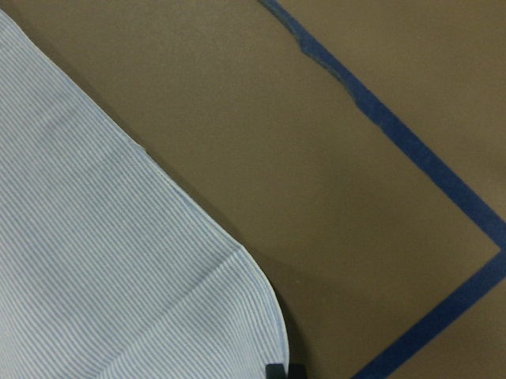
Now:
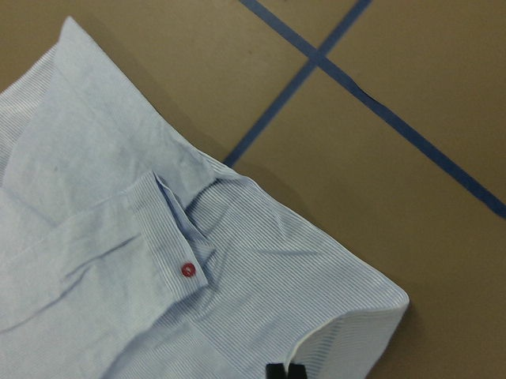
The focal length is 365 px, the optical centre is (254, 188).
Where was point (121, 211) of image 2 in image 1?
out of view
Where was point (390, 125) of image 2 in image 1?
out of view
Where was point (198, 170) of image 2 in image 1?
out of view
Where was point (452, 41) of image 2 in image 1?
out of view
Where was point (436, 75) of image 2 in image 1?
out of view
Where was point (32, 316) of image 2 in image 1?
out of view
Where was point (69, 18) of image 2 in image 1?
out of view
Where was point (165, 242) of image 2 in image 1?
out of view
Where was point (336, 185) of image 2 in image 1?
out of view
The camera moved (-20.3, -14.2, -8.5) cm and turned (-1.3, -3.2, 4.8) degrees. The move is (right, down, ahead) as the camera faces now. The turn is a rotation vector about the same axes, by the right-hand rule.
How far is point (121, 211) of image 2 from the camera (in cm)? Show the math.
In image 1: out of view, so can't triangulate
Depth by eye ≈ 35.4 cm
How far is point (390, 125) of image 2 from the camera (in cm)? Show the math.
In image 1: out of view, so can't triangulate
Depth by eye ≈ 30.6 cm
